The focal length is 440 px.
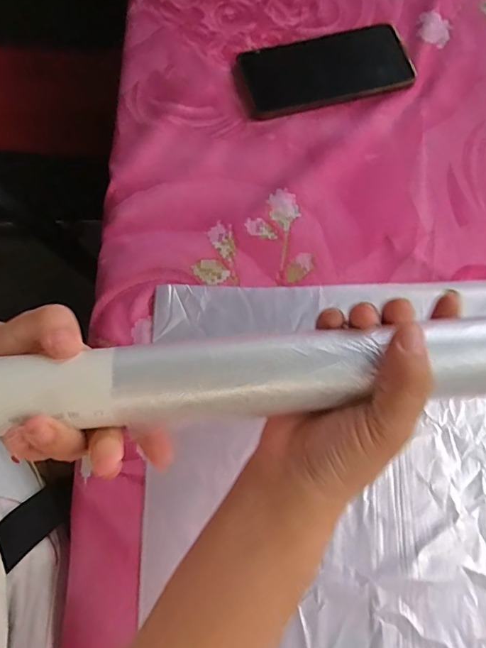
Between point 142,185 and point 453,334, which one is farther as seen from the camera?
point 142,185

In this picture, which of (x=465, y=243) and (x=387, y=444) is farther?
(x=465, y=243)

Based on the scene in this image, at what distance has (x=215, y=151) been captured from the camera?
40.7 centimetres

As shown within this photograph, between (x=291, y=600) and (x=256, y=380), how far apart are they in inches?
4.03

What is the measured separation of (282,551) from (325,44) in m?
0.444

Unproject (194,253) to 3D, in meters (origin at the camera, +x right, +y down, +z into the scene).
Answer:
(-0.042, -0.060, 0.374)

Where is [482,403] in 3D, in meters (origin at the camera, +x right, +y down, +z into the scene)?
(0.188, 0.062, 0.343)

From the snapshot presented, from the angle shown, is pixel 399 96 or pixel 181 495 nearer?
pixel 181 495

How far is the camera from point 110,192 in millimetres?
398

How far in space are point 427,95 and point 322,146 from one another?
0.382ft

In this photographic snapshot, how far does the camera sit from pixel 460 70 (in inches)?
16.82

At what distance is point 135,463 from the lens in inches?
13.14

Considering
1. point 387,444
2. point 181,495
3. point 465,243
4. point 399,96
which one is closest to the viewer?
point 387,444

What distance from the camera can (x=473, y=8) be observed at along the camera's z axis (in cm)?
44.8

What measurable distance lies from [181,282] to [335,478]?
0.727ft

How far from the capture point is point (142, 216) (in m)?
0.389

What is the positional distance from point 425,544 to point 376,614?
59mm

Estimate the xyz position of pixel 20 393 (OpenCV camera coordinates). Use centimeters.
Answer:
(-10.5, 3.3, 20.8)

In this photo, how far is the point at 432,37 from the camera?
0.438m

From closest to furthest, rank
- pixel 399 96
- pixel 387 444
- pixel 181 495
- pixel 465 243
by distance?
pixel 387 444, pixel 181 495, pixel 465 243, pixel 399 96

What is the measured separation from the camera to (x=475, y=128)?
414 millimetres

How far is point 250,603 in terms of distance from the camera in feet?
0.665

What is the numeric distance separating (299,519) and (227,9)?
1.578ft
